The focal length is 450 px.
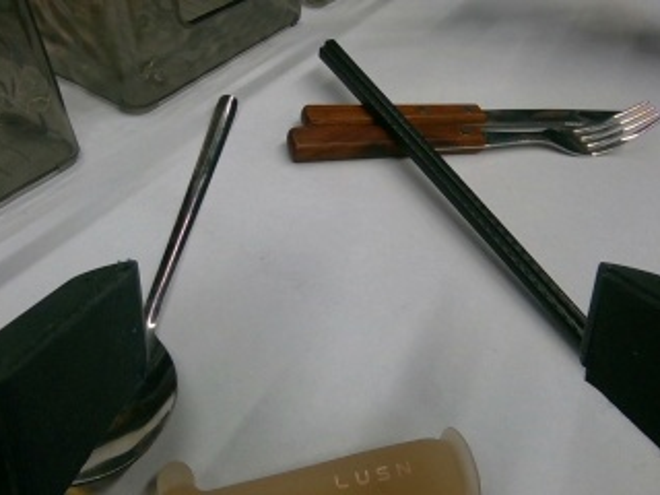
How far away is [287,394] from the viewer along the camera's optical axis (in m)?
0.136

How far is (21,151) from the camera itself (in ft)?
0.537

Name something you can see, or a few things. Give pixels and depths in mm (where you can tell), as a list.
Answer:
- beige handle (331, 477)
- metal spoon (186, 217): 176 mm

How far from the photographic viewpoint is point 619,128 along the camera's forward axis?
0.245 meters

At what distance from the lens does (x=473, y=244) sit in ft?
0.618

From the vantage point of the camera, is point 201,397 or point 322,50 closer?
point 201,397

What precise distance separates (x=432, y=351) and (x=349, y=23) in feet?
0.815

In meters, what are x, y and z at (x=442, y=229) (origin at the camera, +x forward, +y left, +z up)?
(0.191, -0.048, 0.007)

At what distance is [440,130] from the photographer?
0.726ft

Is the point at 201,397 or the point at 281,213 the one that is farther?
the point at 281,213

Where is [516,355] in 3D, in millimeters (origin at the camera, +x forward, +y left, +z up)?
(156, -65, -38)

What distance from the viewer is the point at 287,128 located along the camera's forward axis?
22.2 centimetres

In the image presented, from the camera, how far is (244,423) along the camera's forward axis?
129 mm

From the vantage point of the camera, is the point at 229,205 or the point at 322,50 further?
the point at 322,50

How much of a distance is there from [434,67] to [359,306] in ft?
0.633

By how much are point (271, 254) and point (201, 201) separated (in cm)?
3.9

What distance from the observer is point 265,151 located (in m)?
0.209

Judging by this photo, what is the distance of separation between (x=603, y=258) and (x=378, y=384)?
0.395 ft
